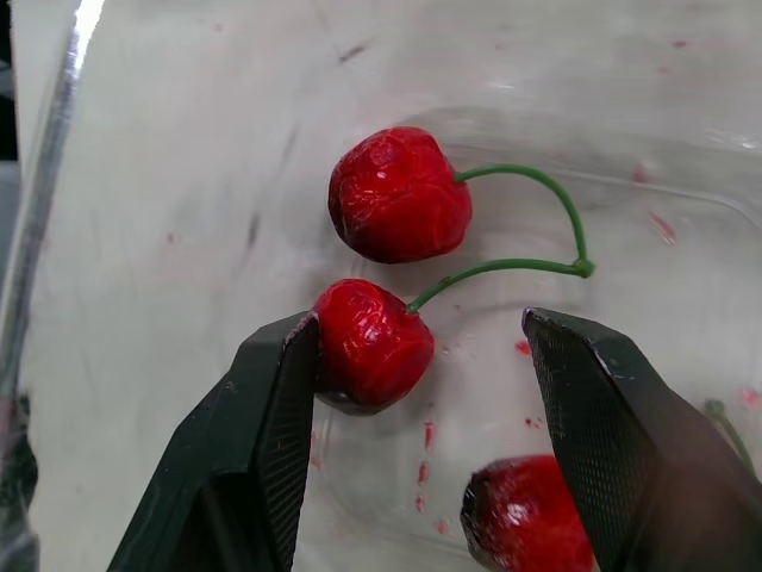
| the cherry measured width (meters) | 0.028 |
